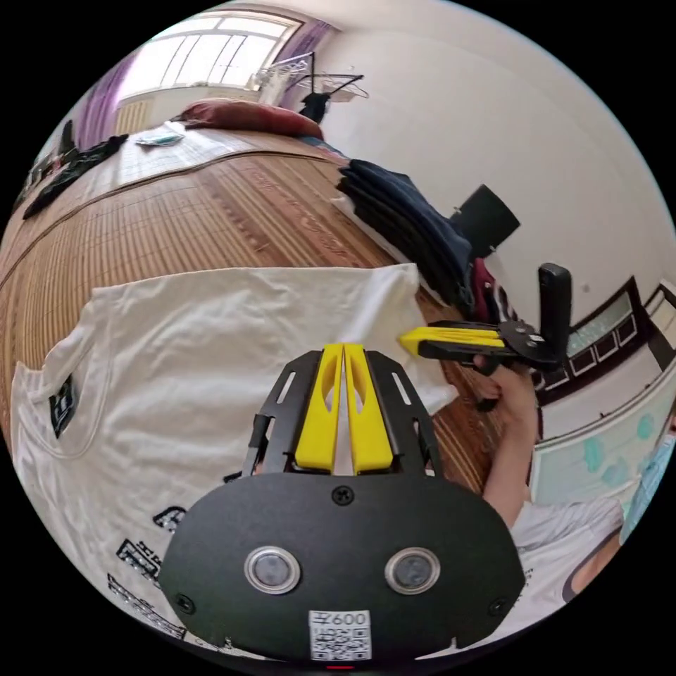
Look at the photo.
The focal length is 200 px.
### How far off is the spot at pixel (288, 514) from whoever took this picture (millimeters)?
41 millimeters.

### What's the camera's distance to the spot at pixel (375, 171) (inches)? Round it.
14 inches.

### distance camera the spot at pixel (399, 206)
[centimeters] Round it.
36 centimeters.

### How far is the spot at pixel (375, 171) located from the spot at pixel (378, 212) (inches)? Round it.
5 inches.

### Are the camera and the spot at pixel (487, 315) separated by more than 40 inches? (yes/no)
No.

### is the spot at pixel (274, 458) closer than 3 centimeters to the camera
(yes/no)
No.

